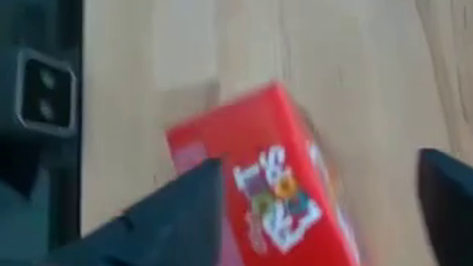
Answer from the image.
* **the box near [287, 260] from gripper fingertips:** 0.041 m
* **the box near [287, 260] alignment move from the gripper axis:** 0.008 m left, then 0.038 m down
